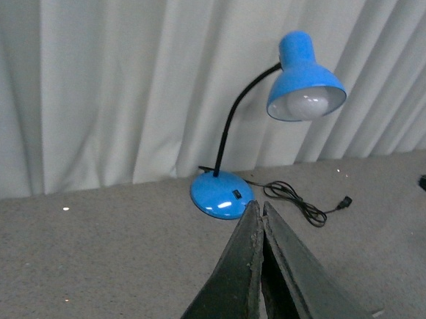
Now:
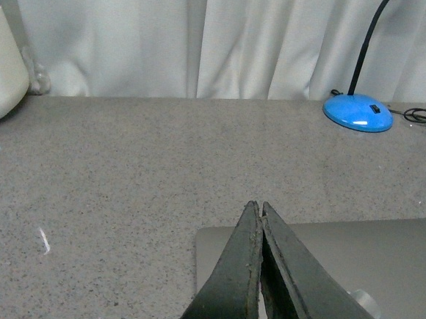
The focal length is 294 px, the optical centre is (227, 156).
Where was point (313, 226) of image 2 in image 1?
out of view
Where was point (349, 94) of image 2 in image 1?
[215, 174]
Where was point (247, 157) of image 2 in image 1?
[103, 289]
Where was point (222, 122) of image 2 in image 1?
[77, 234]
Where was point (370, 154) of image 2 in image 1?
hidden
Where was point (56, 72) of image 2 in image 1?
out of view
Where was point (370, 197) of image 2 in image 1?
hidden
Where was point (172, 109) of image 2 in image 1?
[8, 222]
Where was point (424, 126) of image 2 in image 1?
[280, 200]
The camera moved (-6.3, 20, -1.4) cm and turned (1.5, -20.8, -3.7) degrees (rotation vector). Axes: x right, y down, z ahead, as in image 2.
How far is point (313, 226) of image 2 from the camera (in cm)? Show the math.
Match in image 1: out of view, so can't triangulate
Estimated depth ≈ 35.6 cm
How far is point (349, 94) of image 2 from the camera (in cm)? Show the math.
Match in image 1: (215, 174)
Lens distortion: small
Corrected for the turn = (215, 174) rotated by (-1.5, 20.8, 3.7) degrees = (324, 186)
Disparity in y = 186 - 94 = 92 px
Pixels from centre = 186 - 156 = 30 px
Depth = (focal length * move down - pixels from centre * move ahead) / disparity = (294 * 20 - 30 * (-1.4)) / 92 = (5880 - (-42)) / 92 = 5922 / 92 = 64.4 cm
